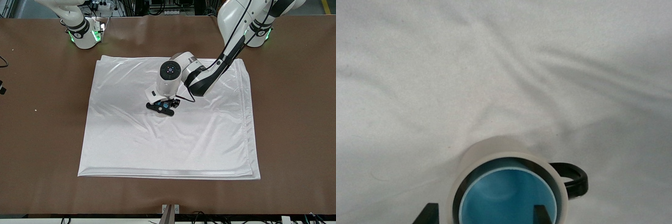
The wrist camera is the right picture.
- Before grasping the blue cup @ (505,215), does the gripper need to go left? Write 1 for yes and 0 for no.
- 0
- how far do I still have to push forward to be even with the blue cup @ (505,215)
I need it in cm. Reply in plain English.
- About 6.4 cm, forward only.
